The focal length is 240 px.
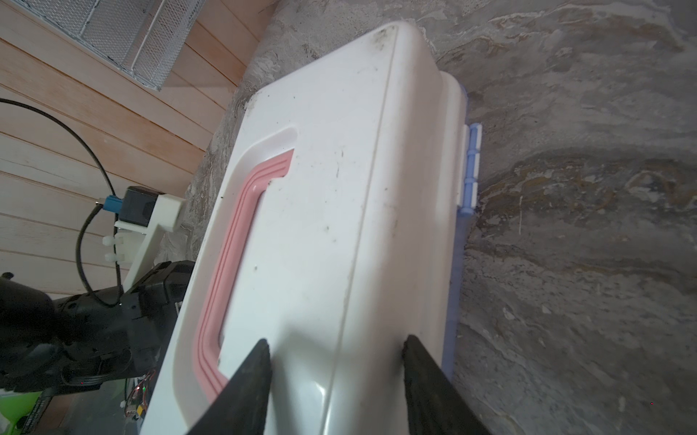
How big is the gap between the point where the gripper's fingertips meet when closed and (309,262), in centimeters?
3.3

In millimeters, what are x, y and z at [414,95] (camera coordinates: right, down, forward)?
(35, -47, 103)

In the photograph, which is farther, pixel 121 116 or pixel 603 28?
pixel 121 116

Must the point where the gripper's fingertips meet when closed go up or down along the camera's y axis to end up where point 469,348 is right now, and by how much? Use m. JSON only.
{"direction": "down", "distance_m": 0.034}

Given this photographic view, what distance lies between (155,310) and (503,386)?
271 mm

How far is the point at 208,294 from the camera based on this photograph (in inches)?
5.78

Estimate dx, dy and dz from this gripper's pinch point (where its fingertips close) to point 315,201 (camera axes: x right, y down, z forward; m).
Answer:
(-0.006, -0.056, 0.014)

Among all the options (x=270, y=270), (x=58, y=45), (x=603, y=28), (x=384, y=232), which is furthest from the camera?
(x=58, y=45)

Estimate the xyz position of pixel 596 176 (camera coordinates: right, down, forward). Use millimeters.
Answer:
(164, -21, 150)

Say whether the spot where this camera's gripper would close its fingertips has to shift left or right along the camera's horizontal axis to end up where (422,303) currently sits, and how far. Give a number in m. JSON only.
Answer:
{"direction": "right", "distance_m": 0.039}

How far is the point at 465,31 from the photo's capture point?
0.787 feet

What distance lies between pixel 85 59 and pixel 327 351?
0.702 meters

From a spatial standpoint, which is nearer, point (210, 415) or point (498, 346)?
point (210, 415)

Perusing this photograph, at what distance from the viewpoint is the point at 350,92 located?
0.114 m

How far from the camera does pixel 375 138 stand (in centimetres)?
9.8

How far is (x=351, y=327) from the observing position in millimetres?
80

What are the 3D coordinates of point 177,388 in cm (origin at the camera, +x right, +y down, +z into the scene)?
(-8.2, 8.7, 12.9)

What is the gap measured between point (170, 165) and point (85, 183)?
6.60 inches

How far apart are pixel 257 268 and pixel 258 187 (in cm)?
5.3

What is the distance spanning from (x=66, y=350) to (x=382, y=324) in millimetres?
284

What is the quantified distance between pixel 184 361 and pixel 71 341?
0.523ft

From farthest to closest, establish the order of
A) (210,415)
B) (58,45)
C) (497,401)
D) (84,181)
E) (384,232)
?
(84,181) > (58,45) > (497,401) > (384,232) > (210,415)

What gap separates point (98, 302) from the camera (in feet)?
0.711

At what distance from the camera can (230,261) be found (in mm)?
146

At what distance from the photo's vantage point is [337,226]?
3.77 inches

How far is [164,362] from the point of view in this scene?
143 millimetres
